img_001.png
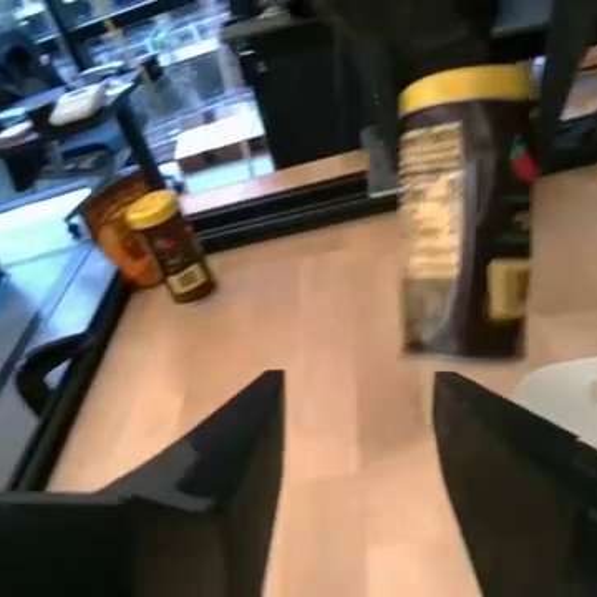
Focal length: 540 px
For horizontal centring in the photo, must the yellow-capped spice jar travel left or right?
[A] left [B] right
B
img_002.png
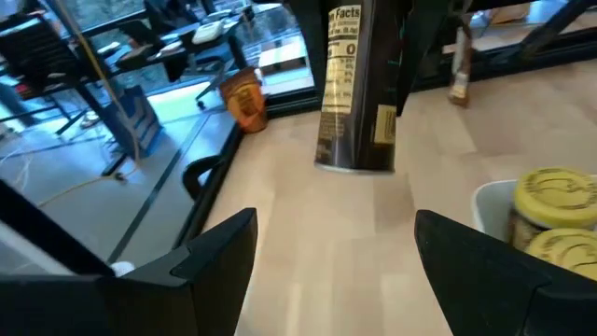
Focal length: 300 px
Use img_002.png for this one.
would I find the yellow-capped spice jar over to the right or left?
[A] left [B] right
B
